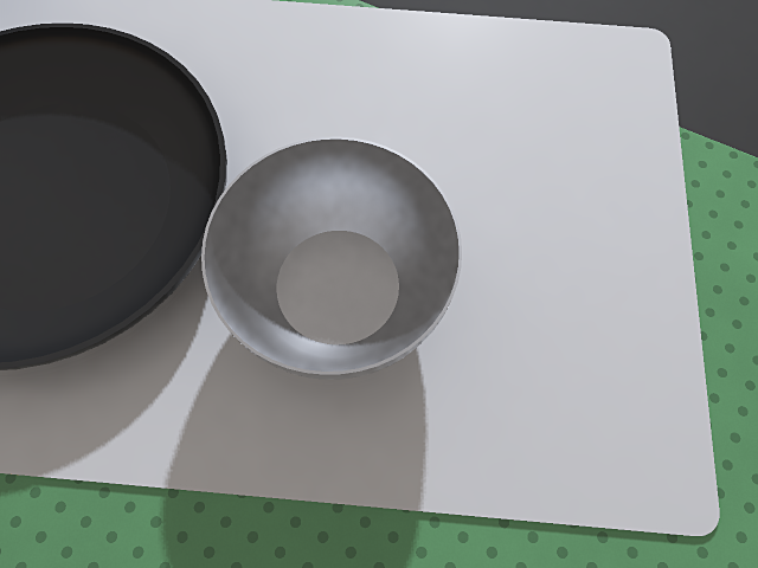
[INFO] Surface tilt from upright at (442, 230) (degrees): 14
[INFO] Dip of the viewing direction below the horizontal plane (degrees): 69
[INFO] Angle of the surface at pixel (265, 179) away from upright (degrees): 11
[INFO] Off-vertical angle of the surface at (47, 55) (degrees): 52
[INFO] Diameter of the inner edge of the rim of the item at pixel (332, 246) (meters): 0.10
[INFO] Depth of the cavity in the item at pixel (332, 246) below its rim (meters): 0.04
